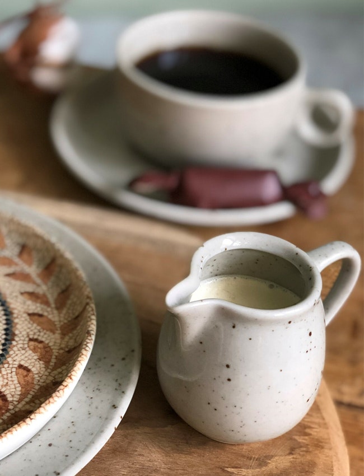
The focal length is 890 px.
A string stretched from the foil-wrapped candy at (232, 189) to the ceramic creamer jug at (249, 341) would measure 143 mm.
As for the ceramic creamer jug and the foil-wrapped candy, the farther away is the foil-wrapped candy.
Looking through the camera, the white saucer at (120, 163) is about 459 mm away.
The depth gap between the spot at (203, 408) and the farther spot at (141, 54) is 170 mm.
